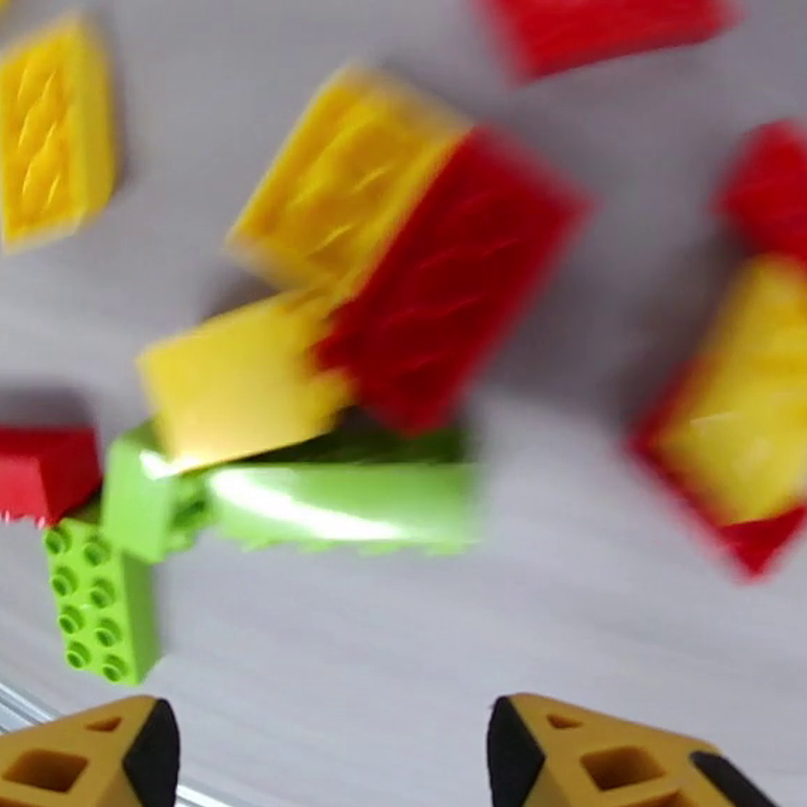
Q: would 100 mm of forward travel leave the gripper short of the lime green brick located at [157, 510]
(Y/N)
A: N
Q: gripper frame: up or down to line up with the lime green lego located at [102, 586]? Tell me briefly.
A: Move the gripper down.
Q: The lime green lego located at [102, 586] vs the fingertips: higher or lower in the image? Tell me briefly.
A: In the image, the lime green lego located at [102, 586] appears higher than the fingertips.
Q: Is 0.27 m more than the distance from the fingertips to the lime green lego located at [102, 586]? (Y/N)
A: Y
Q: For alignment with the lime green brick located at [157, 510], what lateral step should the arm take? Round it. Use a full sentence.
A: The lateral move that lines the hand up with the lime green brick located at [157, 510] is 0.05 m left.
